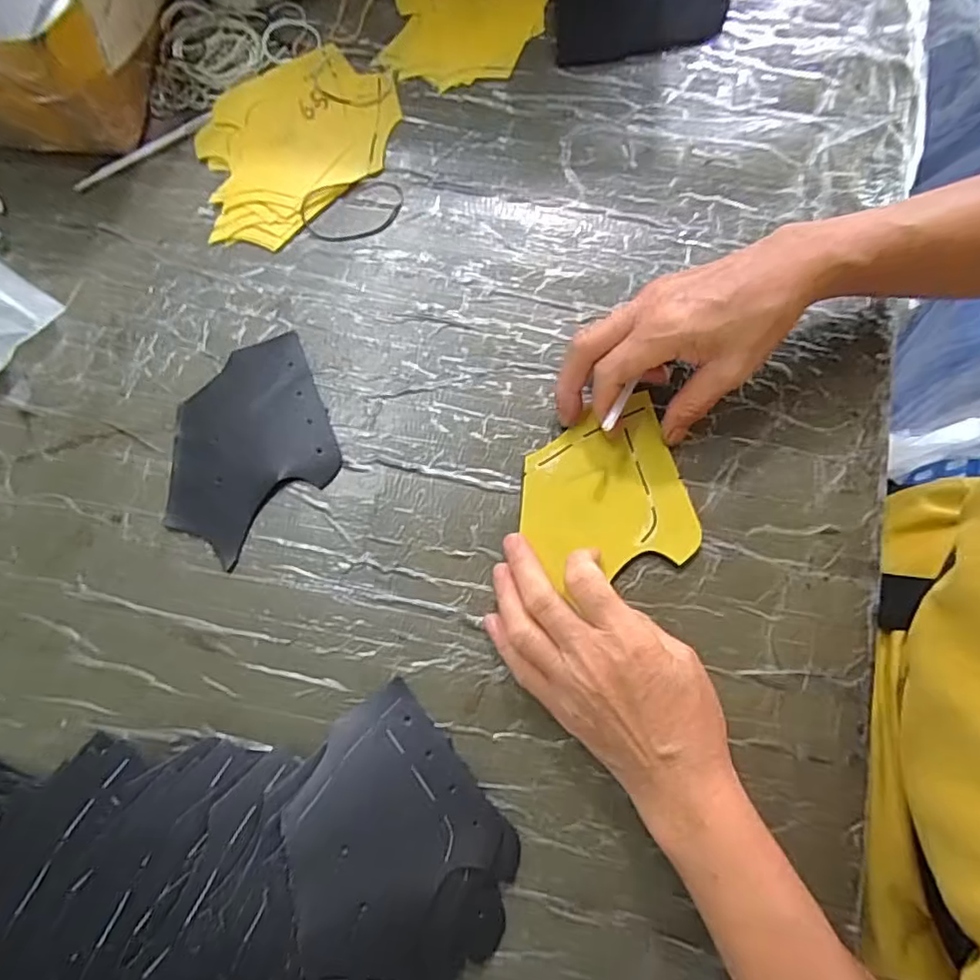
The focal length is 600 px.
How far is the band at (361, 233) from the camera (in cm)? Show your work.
Edges: (323, 242), (399, 186)
Actual size ~ 6.5 cm
Size in the image = sqrt((399 - 323)**2 + (242 - 186)**2) = 94 px
Depth = focal length * actual size / size in the image = 600 * 6.5 / 94 = 41.5 cm
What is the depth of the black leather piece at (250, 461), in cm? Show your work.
Edges: (165, 525), (318, 389)
Actual size ~ 12.9 cm
Size in the image = sqrt((318 - 165)**2 + (525 - 389)**2) = 205 px
Depth = focal length * actual size / size in the image = 600 * 12.9 / 205 = 37.8 cm
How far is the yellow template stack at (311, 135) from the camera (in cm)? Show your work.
Edges: (209, 240), (398, 93)
Actual size ~ 16.9 cm
Size in the image = sqrt((398 - 209)**2 + (240 - 93)**2) = 239 px
Depth = focal length * actual size / size in the image = 600 * 16.9 / 239 = 42.4 cm
